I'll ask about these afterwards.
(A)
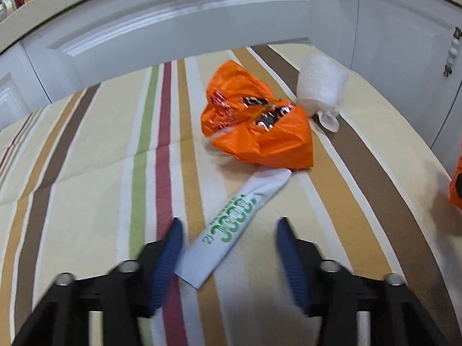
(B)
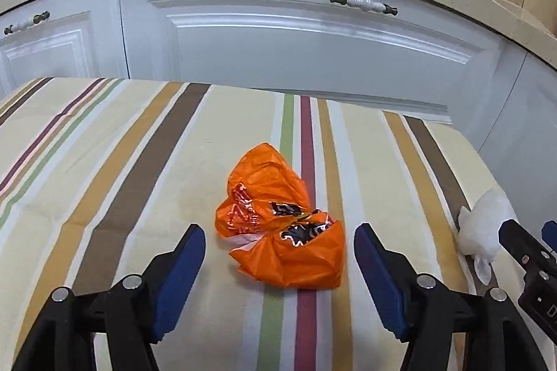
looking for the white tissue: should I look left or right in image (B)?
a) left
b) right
b
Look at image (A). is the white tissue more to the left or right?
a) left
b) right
b
